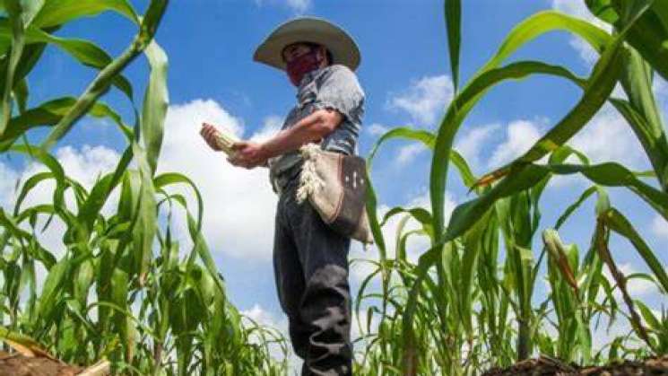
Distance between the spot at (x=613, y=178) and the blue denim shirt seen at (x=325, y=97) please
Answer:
176.5 centimeters
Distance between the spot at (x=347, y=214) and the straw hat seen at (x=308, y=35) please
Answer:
80.7 centimeters
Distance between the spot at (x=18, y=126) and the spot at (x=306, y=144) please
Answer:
162.1 centimeters
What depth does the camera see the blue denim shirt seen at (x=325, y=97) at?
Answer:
437.5 centimeters
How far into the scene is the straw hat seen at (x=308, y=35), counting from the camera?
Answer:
472.7 centimeters
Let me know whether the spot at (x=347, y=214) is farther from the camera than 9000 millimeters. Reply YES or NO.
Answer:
NO
